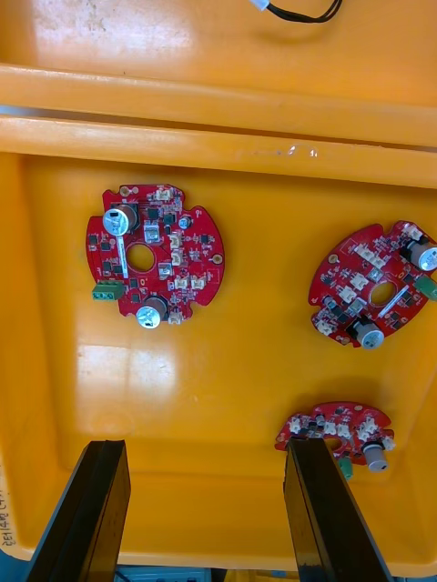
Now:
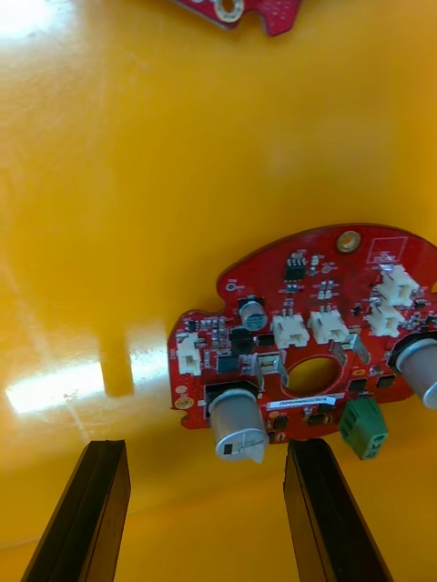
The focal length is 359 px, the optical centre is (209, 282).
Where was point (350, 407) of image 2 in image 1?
[340, 461]
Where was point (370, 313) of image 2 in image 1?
[359, 430]
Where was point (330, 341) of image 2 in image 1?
[342, 436]
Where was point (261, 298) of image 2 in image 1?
[324, 415]
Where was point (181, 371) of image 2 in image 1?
[291, 430]
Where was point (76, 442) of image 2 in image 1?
[232, 440]
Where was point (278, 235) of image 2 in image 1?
[335, 393]
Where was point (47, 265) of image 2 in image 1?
[259, 383]
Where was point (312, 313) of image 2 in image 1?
[339, 424]
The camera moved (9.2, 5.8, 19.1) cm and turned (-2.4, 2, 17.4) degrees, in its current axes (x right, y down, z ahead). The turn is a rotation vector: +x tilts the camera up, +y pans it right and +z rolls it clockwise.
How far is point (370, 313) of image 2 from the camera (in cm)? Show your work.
In image 1: (359, 430)
Lens distortion: small
With the camera's turn undone = (359, 430) rotated by (2.4, -2, -17.4) degrees = (377, 363)
Shift in y = 363 - 313 = 50 px
Pixels from centre = 363 - 282 = 81 px
Depth = (focal length * move down - pixels from centre * move ahead) / shift = (359 * 5.8 - 81 * 19.1) / 50 = (2082.2 - 1547.1) / 50 = 535.1 / 50 = 10.7 cm
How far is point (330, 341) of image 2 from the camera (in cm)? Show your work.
In image 1: (342, 436)
Lens distortion: small
With the camera's turn undone = (342, 436) rotated by (2.4, -2, -17.4) degrees = (363, 373)
Shift in x = 363 - 330 = 33 px
Pixels from centre = 363 - 209 = 154 px
Depth = (focal length * move right - pixels from centre * move ahead) / shift = (359 * 9.2 - 154 * 19.1) / 33 = (3302.8 - 2941.4) / 33 = 361.4 / 33 = 11.0 cm
